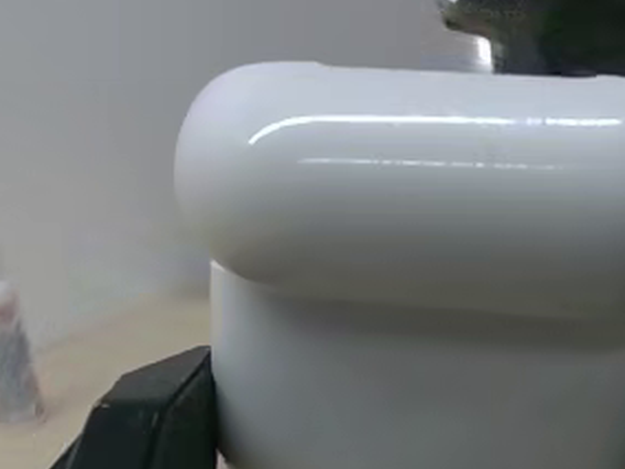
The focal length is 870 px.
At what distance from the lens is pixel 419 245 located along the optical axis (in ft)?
0.246

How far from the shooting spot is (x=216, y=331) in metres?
0.094

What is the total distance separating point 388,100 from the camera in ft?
0.256

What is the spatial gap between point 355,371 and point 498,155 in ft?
0.086

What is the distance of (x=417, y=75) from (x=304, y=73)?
0.034ft

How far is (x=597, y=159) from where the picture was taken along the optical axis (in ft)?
0.238

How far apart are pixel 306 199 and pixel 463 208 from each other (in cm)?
1.3

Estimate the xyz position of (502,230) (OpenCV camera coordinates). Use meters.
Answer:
(0.016, 0.000, 0.074)

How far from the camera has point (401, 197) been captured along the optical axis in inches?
2.92

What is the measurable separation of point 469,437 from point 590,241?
2.5cm

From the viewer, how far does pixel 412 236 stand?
0.245ft

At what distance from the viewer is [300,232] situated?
2.97 inches

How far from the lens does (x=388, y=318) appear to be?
8.4cm

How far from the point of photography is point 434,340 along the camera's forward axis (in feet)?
0.276

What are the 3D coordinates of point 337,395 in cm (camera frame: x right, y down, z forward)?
(0.3, 1.6, 8.7)

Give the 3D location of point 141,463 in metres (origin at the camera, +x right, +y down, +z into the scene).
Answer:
(-0.015, 0.020, 0.073)

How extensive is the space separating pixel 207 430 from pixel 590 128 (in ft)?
0.165
